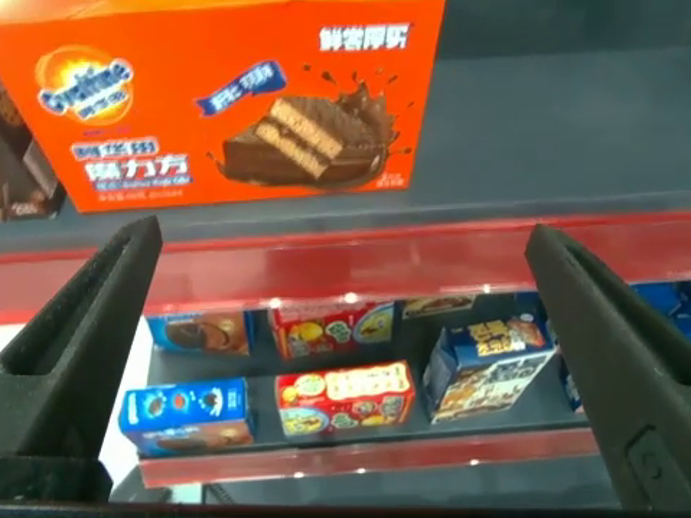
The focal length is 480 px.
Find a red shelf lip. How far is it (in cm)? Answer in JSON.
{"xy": [458, 452], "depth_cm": 52.0}
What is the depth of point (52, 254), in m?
0.211
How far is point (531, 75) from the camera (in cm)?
27.0
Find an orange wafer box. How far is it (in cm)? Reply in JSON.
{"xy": [198, 100], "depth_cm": 17.8}
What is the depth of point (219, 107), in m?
0.181
